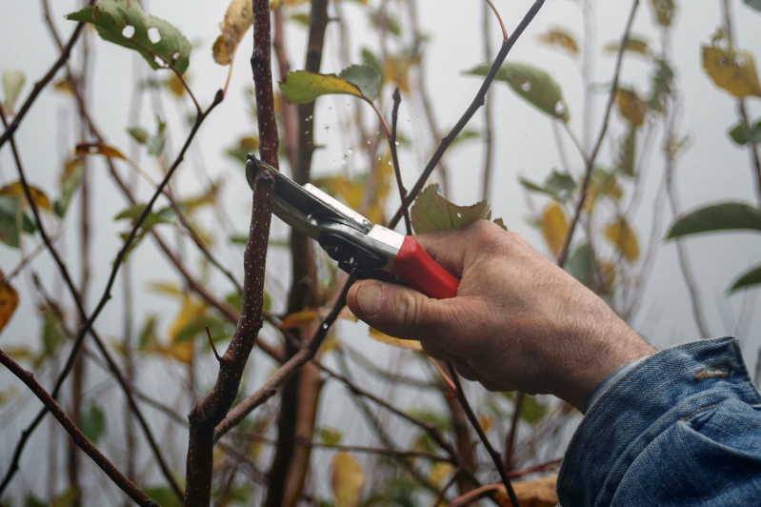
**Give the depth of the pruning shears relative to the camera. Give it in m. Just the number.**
0.319

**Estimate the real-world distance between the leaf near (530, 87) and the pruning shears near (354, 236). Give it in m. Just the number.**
0.165

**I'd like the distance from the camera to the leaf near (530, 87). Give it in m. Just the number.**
0.392

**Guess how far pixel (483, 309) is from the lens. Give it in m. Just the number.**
0.334

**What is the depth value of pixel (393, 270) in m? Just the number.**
0.334

